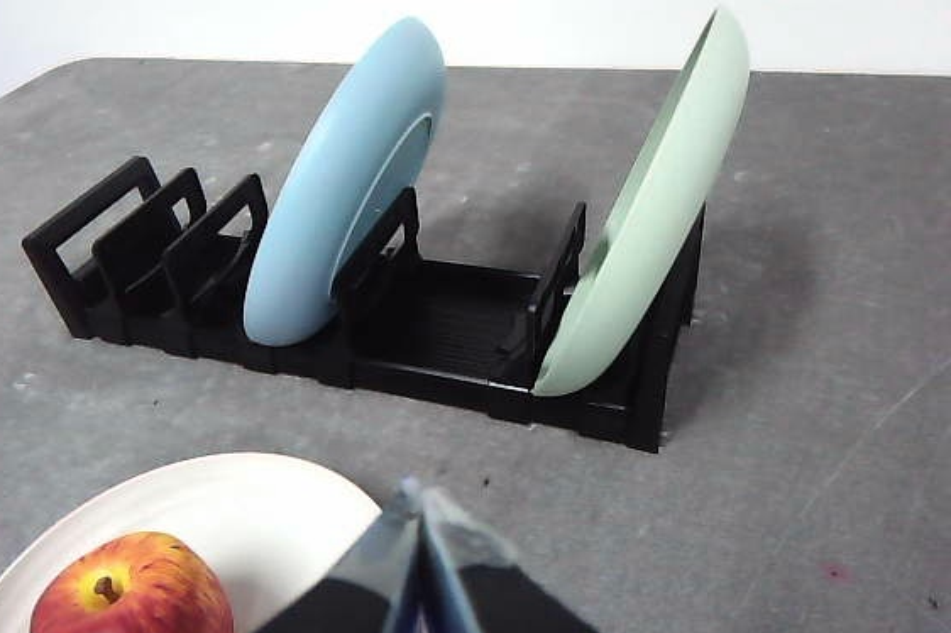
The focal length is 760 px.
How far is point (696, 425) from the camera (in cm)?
39.9
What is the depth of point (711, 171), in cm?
29.9
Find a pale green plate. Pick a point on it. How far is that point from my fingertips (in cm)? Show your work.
Where the fingertips would meet: at (422, 507), depth ≈ 13.4 cm
Pale green plate: at (664, 193), depth ≈ 28.6 cm
Forward = object depth - fingertip depth = 28.6 - 13.4 = 15.2 cm
Right of the fingertips ≈ 9.0 cm
Down from the fingertips ≈ -8.8 cm
Distance = √(forward² + right² + down²) = √(15.2² + 9.0² + (-8.8)²) = 19.7 cm
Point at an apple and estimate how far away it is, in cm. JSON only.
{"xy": [141, 594], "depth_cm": 28.3}
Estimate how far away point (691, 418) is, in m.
0.40
